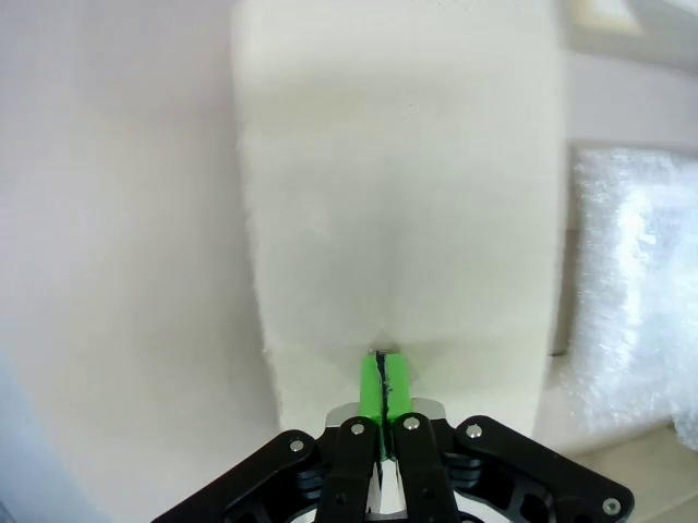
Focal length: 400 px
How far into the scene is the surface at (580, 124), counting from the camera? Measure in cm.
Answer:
approximately 21.6 cm
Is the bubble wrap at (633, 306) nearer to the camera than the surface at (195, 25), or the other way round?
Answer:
the surface at (195, 25)
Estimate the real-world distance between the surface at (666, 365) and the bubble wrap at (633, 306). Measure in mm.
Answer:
approximately 88 mm
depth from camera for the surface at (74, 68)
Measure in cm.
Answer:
approximately 22.2 cm
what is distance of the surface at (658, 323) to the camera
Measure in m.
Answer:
approximately 0.253 m
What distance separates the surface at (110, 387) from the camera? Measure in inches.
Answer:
approximately 11.9 in
